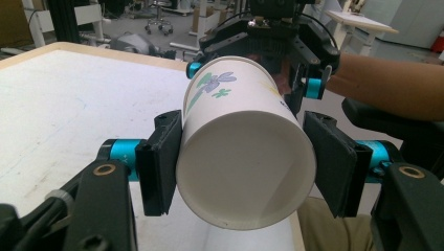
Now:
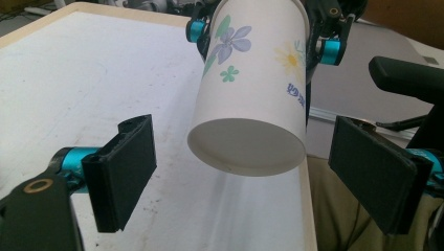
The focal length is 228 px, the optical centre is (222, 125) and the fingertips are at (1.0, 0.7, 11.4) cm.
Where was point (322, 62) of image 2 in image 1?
[306, 96]
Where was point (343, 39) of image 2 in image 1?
[324, 79]
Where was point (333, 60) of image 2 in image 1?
[316, 94]
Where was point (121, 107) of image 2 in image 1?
[99, 142]
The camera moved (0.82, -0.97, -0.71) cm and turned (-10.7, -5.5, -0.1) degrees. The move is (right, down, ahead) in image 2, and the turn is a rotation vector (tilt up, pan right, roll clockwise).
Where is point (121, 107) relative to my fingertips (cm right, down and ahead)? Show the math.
In image 1: (99, 142)
Lens distortion: small
Without the rotation = (99, 142) rotated by (10.7, 5.5, 0.1) degrees = (126, 99)
Shift in y = 99 − 107 = -8 px, too small to triangulate
Depth ≈ 31.3 cm
Right of the camera = (x − centre x) × depth / focal length = (121 − 222) × 31.3 / 228 = -13.9 cm
Down from the camera = (y − centre y) × depth / focal length = (107 − 125) × 31.3 / 228 = -2.5 cm
Offset = (right, down, depth) − fingertips = (-13.9, -2.5, 31.3) − (1.0, 0.7, 11.4) = (-14.9, -3.2, 19.9) cm
Would the fingertips close on that exact spot? no
